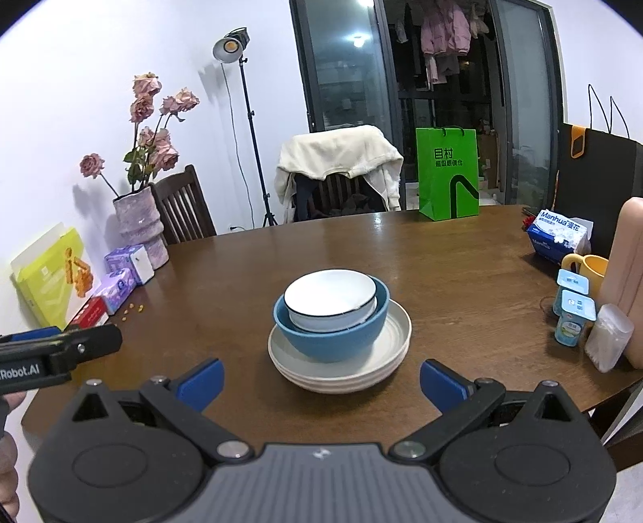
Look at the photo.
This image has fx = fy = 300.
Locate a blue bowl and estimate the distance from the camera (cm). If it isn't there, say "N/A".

(332, 336), 31.9 cm

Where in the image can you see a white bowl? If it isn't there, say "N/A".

(330, 300)

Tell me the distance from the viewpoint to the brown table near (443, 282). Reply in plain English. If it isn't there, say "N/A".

Roughly 55.3 cm.

